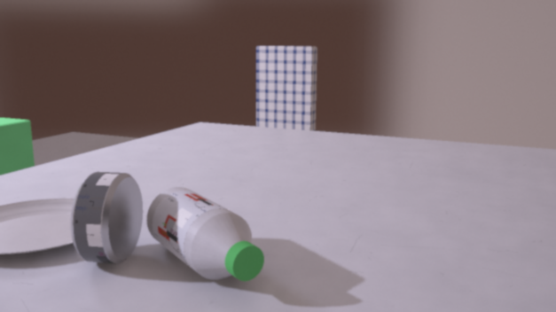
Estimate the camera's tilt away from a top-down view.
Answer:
78°
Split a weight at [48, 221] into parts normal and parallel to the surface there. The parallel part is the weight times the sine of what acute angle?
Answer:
0°
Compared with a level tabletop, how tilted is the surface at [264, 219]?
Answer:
0°
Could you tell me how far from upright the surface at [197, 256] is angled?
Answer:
2°
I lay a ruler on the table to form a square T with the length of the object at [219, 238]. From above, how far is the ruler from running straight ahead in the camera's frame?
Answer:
55°
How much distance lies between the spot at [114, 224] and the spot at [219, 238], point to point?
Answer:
10 cm
